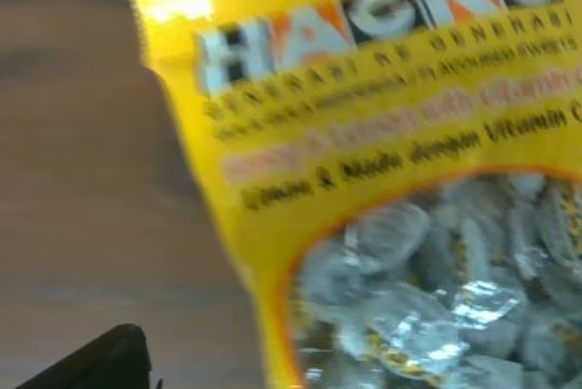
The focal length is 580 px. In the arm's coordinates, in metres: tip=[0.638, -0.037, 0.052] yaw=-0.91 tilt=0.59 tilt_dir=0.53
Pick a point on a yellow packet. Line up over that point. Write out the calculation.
Yellow packet: pixel (369, 27)
Spot straight below the gripper: (355, 340)
Offset right in the image ≈ 0.003 m
Offset up in the image ≈ 0.071 m
Image right, in the arm's axes = (cos(yaw), sin(yaw)) = (cos(-0.91), sin(-0.91)) = (0.614, -0.790)
Image up, in the arm's axes = (-sin(yaw), cos(yaw)) = (0.790, 0.614)
Move = offset right * image right + offset up * image up = 0.003 * (0.614, -0.790) + 0.071 * (0.790, 0.614) = (0.058, 0.041) m
New position = tip + move = (0.638, -0.037) + (0.058, 0.041) = (0.696, 0.004) m
Distance to move = sqrt(0.058^2 + 0.041^2) = 0.071 m
Lined up already (within 0.02 m)? 0.071 >= 0.02, so no
